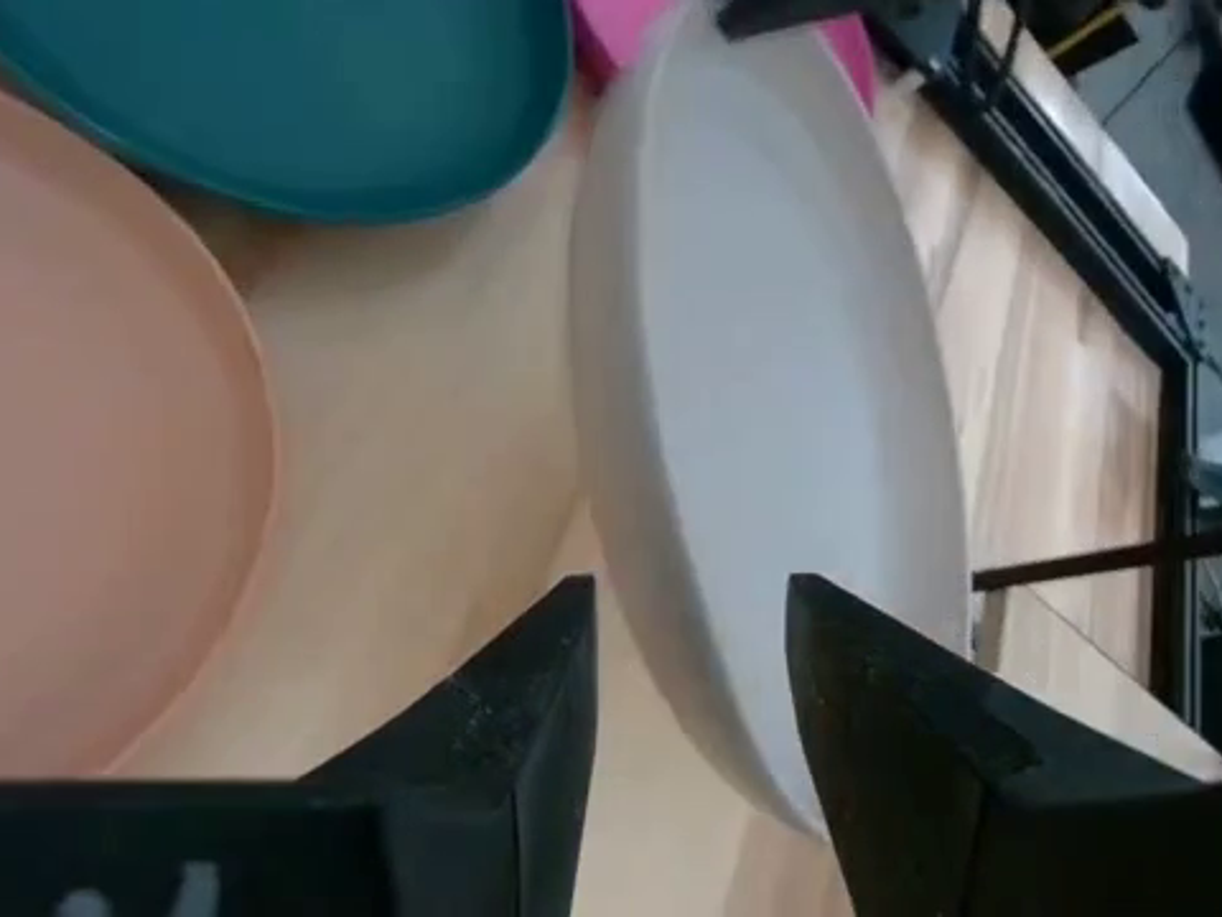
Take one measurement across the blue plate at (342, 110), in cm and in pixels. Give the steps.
Physical size ≈ 15.4 cm
Edges: (54, 110), (558, 110)
Apparent size = 558 - 54 = 504 px
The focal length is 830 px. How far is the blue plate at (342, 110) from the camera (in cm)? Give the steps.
Distance = focal length * physical size / apparent size = 830 * 15.4 / 504 = 25.4 cm
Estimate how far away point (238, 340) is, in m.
0.232
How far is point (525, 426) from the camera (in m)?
0.289
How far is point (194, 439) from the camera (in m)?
0.226
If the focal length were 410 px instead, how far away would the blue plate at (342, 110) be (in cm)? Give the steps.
Distance = focal length * physical size / apparent size = 410 * 15.4 / 504 = 12.5 cm
